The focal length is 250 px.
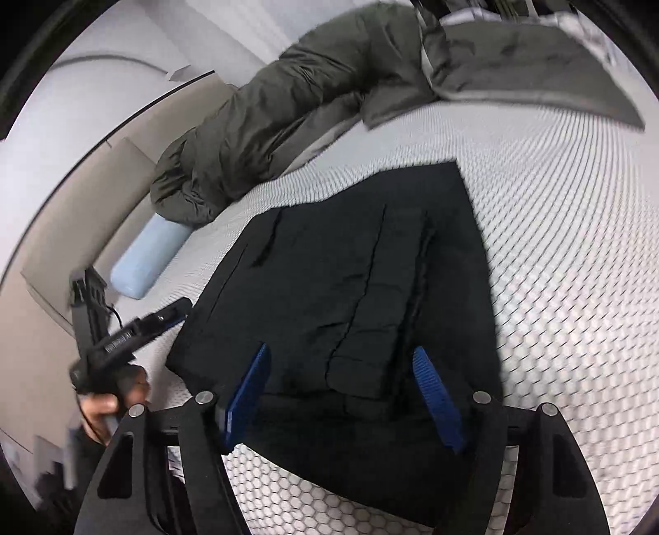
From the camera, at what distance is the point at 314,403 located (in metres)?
0.145

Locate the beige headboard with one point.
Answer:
(78,231)

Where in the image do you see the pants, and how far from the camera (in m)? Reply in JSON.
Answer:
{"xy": [354, 288], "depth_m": 0.173}

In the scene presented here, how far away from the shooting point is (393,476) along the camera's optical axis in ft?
0.341

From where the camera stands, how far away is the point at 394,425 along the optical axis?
0.399 ft

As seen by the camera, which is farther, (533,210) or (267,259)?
(267,259)

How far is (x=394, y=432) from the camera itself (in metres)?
0.120

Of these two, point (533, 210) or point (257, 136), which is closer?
point (533, 210)

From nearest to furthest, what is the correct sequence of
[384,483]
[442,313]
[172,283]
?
[384,483]
[442,313]
[172,283]

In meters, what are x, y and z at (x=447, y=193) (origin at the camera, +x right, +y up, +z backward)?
(0.099, 0.082, -0.208)

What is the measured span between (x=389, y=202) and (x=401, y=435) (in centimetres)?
18.0

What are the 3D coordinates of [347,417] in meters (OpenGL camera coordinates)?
(0.005, -0.079, -0.135)

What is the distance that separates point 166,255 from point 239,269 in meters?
0.694

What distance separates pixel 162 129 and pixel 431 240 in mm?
1670

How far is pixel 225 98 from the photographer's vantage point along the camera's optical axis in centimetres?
144.7

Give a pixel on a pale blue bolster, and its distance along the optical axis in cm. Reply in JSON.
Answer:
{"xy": [148, 257], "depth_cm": 70.7}

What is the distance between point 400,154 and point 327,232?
0.740 ft

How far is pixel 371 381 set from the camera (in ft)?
0.409

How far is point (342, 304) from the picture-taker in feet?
0.557

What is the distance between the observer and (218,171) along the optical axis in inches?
25.27
